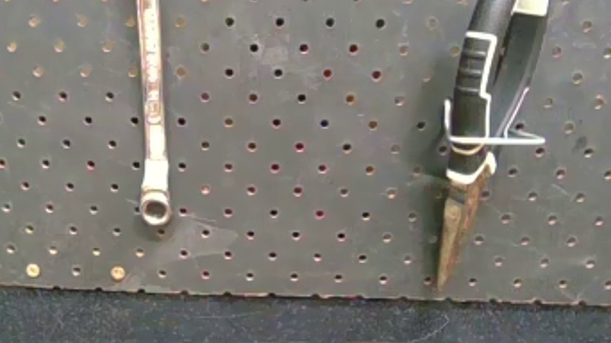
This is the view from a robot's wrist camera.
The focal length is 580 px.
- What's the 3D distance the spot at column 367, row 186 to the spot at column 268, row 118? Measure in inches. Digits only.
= 2.7
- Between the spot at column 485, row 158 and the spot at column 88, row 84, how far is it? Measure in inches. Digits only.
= 8.3
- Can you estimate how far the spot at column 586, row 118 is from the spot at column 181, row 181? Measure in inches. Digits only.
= 8.8
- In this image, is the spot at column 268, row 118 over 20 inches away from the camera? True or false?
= False.
